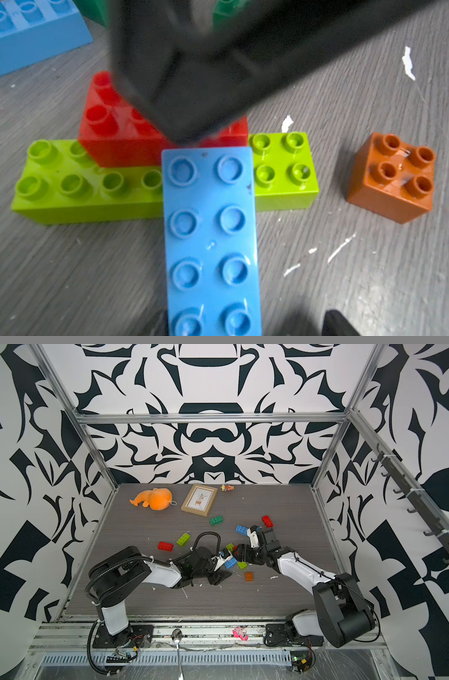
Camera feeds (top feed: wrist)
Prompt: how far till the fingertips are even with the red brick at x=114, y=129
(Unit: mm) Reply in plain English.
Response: The red brick at x=114, y=129: 26 millimetres.

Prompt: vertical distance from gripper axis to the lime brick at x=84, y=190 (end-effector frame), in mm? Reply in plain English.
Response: You need 43 millimetres up.

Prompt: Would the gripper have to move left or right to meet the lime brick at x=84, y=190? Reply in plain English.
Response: I'd say left.

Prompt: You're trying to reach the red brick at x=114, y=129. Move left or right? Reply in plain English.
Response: left

